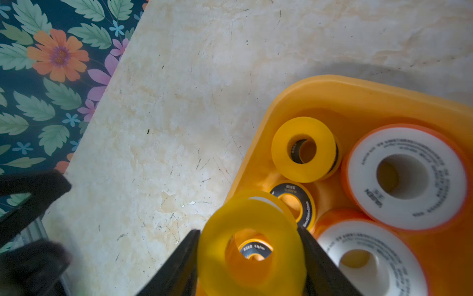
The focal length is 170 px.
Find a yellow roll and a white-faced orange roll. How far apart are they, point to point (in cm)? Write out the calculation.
Yellow roll: pixel (229, 274), depth ≈ 7.7 cm
White-faced orange roll: pixel (404, 175), depth ≈ 14.0 cm
Difference in the image plane ≈ 14.8 cm
Depth difference = 14.0 - 7.7 = 6.3 cm
Distance = sqrt(difference in the image plane^2 + depth difference^2) = sqrt(14.8^2 + 6.3^2) = 16.1 cm
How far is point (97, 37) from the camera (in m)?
0.407
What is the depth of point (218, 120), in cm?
25.3
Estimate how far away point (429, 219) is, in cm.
10.9
